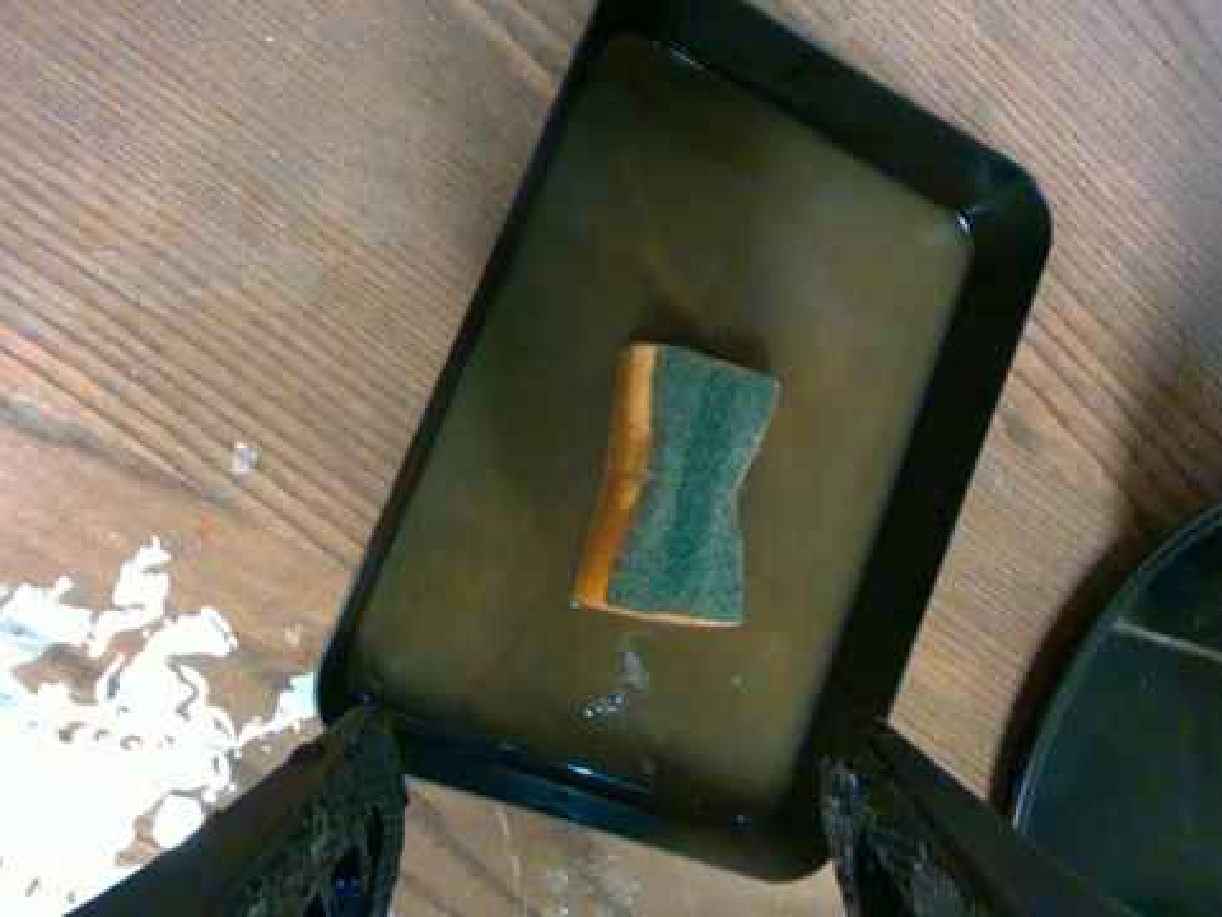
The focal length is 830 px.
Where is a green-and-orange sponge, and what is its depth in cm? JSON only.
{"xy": [678, 485], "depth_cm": 27.7}
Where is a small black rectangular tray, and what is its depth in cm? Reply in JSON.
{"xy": [991, 281], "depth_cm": 32.1}
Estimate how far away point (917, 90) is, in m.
0.337
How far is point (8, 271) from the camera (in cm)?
25.1
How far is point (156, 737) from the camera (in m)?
0.264
